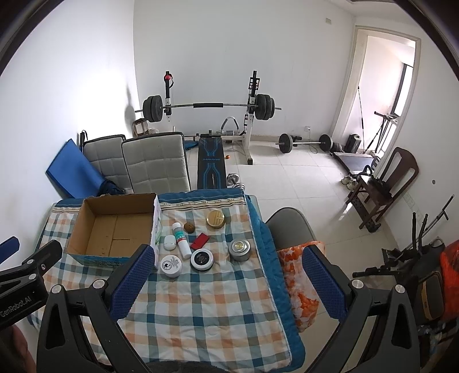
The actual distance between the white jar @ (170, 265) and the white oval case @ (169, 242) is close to ten centimetres.
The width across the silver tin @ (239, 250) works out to seven centimetres.
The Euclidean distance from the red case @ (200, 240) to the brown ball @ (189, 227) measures six centimetres.
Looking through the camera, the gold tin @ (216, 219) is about sixty-four centimetres away.
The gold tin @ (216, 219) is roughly seven centimetres across.
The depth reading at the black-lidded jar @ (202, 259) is fifty-four centimetres.
